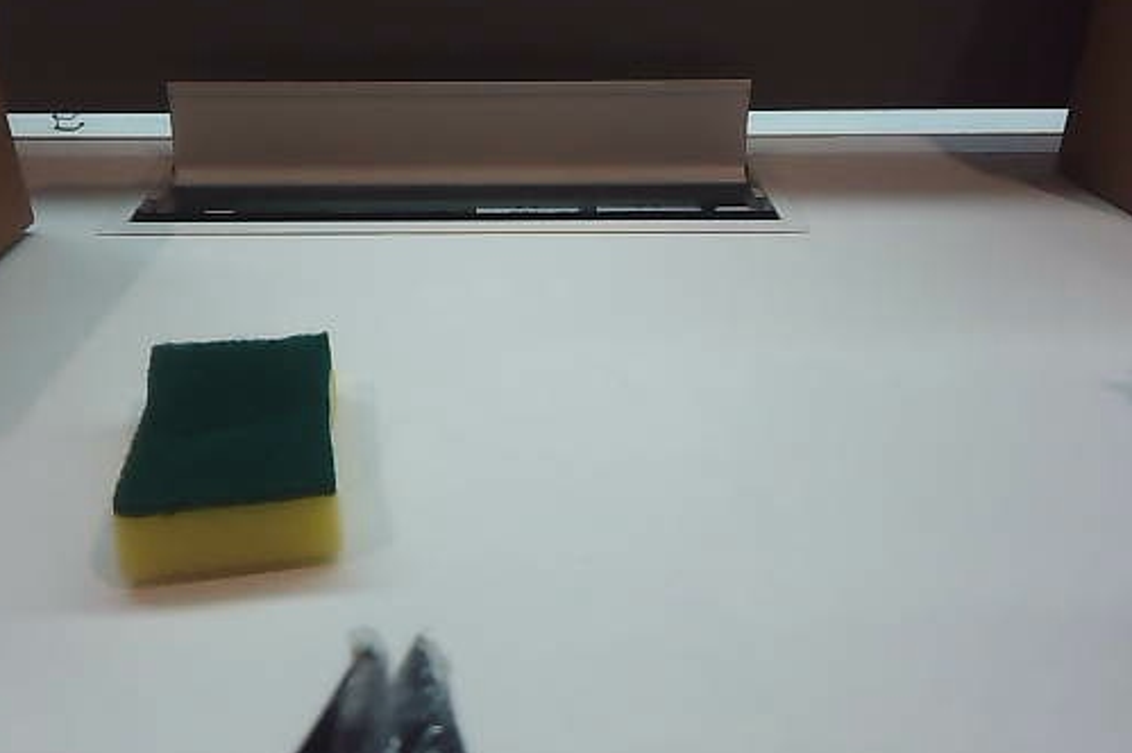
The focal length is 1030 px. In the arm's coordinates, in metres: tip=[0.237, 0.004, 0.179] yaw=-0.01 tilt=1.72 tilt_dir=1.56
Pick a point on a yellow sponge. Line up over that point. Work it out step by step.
Yellow sponge: pixel (232, 454)
Spot straight below the gripper: below the picture
Gap right in the picture ~ -0.084 m
Gap up in the picture ~ 0.217 m
Picture right, in the arm's axes = (cos(yaw), sin(yaw)) = (cos(-0.01), sin(-0.01)) = (1.000, -0.010)
Picture up, in the arm's axes = (-sin(yaw), cos(yaw)) = (0.010, 1.000)
Move = gap right * picture right + gap up * picture up = -0.084 * (1.000, -0.010) + 0.217 * (0.010, 1.000) = (-0.082, 0.218) m
Target = tip + move = (0.237, 0.004) + (-0.082, 0.218) = (0.155, 0.222) m
Length of the move = sqrt((-0.082)**2 + 0.218**2) = 0.233 m
Lined up already (within 0.02 m)? 0.233 >= 0.02, so no
